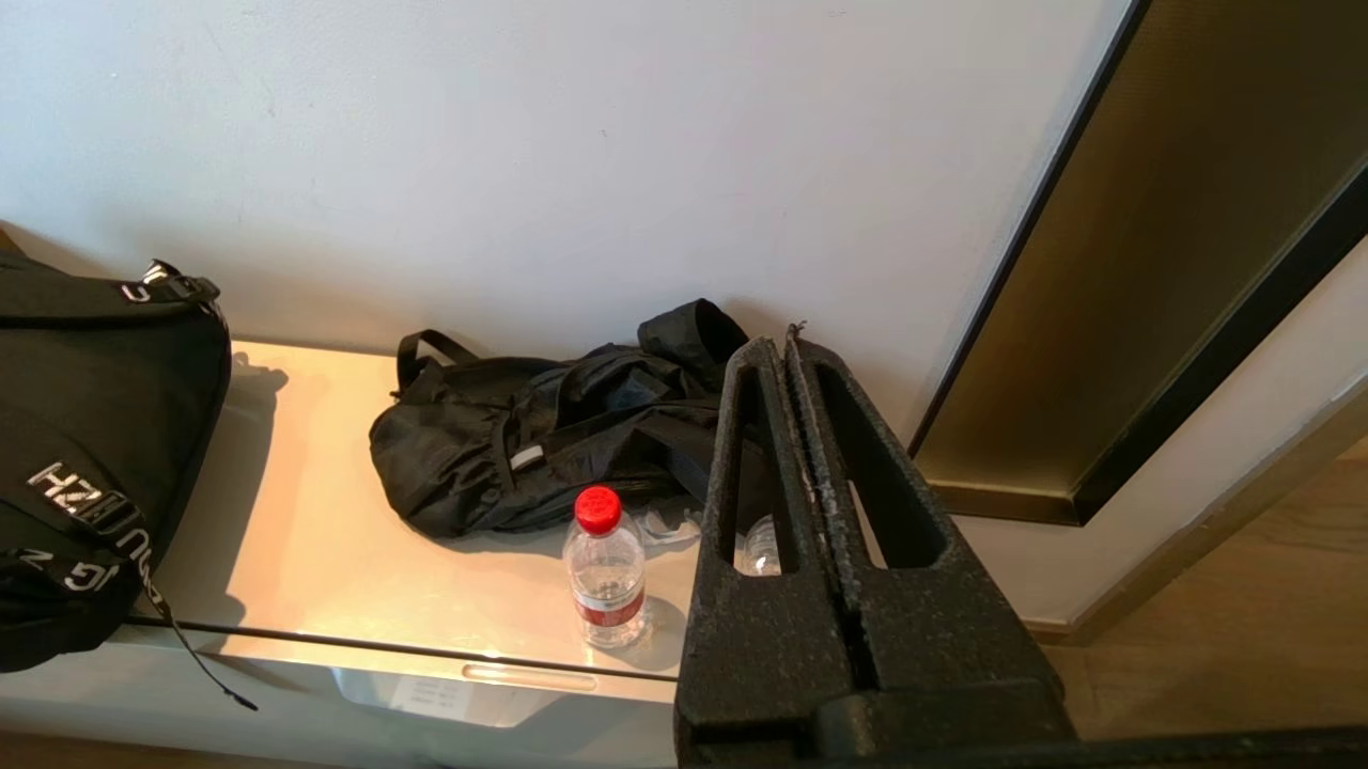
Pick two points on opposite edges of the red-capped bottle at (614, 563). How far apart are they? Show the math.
Actual size: about 5.7 cm
Edges: (570, 575), (645, 556)
Size in pixels = sqrt((645 - 570)^2 + (575 - 556)^2) = 77 px
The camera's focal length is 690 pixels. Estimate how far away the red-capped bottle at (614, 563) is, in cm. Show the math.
Distance from the camera = focal length * actual size / size in pixels = 690 * 5.7 / 77 = 51.1 cm
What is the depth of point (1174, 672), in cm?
158.6
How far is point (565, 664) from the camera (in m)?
0.610
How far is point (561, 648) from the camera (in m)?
0.617
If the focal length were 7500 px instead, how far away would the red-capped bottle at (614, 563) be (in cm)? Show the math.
Distance from the camera = focal length * actual size / size in pixels = 7500 * 5.7 / 77 = 555.2 cm
